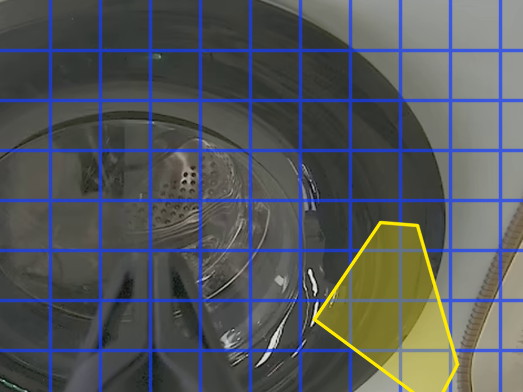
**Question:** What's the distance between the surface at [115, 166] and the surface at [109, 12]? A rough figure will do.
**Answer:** 16 centimeters

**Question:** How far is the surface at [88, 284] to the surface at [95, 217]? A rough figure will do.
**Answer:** 7 centimeters

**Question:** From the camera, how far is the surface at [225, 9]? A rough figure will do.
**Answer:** 30 centimeters

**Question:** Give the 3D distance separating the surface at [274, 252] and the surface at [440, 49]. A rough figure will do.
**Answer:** 20 centimeters

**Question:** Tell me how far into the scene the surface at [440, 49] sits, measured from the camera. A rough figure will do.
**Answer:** 39 centimeters

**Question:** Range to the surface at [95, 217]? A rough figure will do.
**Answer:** 45 centimeters

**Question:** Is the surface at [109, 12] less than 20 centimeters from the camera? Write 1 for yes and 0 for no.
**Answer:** 0

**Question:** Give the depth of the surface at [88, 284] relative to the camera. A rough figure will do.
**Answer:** 48 centimeters

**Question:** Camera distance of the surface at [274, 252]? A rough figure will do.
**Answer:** 48 centimeters

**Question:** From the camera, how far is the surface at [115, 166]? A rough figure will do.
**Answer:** 42 centimeters

